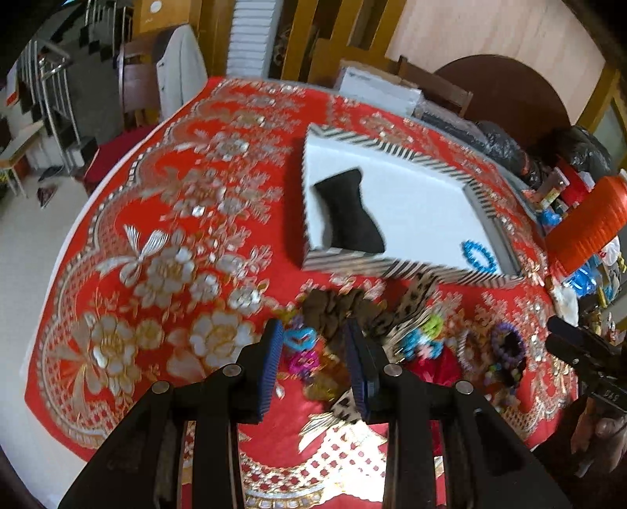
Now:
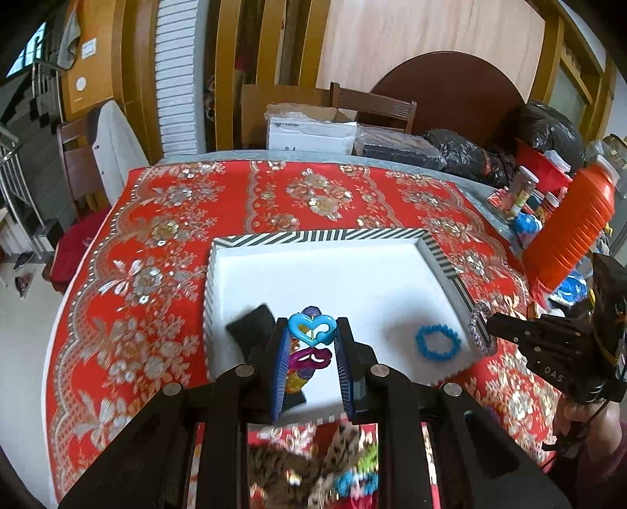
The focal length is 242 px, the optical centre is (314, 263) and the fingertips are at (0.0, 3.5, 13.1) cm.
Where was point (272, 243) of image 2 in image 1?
[355, 144]
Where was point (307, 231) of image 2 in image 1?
[385, 143]
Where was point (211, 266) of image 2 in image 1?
[305, 145]
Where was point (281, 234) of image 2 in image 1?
[365, 137]
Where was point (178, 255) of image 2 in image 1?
[265, 136]
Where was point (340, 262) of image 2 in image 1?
[403, 183]
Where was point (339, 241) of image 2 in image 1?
[406, 162]
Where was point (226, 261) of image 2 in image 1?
[312, 148]
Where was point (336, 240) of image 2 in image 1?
[405, 159]
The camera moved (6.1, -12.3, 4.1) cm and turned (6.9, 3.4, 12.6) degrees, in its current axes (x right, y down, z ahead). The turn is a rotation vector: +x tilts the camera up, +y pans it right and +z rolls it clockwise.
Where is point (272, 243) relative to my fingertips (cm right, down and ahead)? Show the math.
Match in image 1: (355, 144)
Lens distortion: too large to triangulate
Estimated depth ~ 31.7 cm
Right of the camera = (x - centre x) * depth / focal length = (272 - 314) * 31.7 / 242 = -5.5 cm
Down from the camera = (y - centre y) * depth / focal length = (243 - 263) * 31.7 / 242 = -2.6 cm
From the fingertips = (right, down, depth) - fingertips = (-5.5, -2.6, 31.7) - (0.0, 3.5, 13.1) = (-5.5, -6.1, 18.6) cm
Between the fingers? no
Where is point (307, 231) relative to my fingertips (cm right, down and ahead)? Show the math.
Match in image 1: (385, 143)
Lens distortion: too large to triangulate
Estimated depth ~ 31.8 cm
Right of the camera = (x - centre x) * depth / focal length = (307 - 314) * 31.8 / 242 = -0.9 cm
Down from the camera = (y - centre y) * depth / focal length = (231 - 263) * 31.8 / 242 = -4.2 cm
From the fingertips = (right, down, depth) - fingertips = (-0.9, -4.2, 31.8) - (0.0, 3.5, 13.1) = (-0.9, -7.7, 18.7) cm
Between the fingers? no
